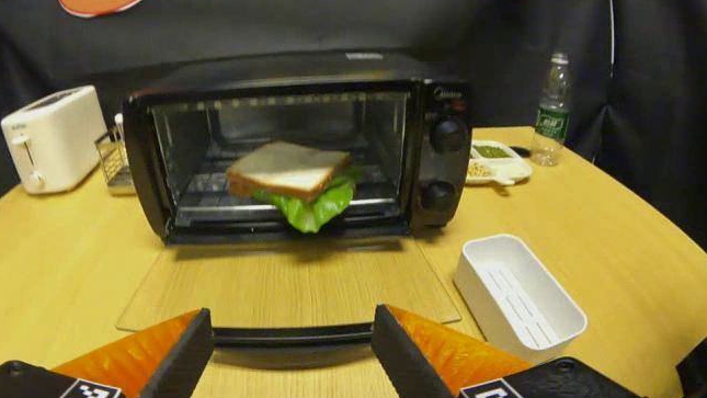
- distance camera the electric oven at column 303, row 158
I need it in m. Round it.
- ~0.36 m
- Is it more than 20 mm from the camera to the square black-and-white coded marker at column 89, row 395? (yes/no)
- yes
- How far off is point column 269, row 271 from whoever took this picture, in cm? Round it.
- ~32 cm
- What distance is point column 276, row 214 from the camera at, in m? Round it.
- ~0.34 m
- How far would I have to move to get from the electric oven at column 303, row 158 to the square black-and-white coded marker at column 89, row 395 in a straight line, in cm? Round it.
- ~32 cm
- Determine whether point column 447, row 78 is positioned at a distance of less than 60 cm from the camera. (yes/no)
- yes
